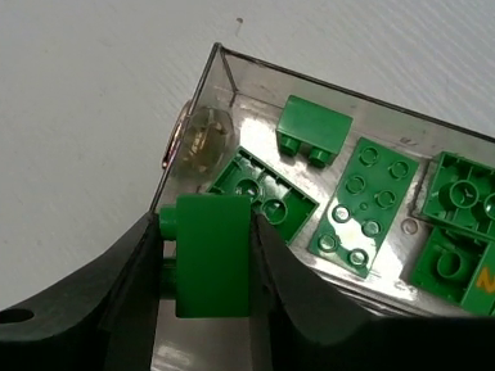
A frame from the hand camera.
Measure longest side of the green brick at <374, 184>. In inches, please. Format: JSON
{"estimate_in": 2.4}
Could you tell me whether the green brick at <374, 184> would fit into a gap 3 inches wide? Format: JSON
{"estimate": true}
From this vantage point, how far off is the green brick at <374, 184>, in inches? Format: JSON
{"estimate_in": 9.8}
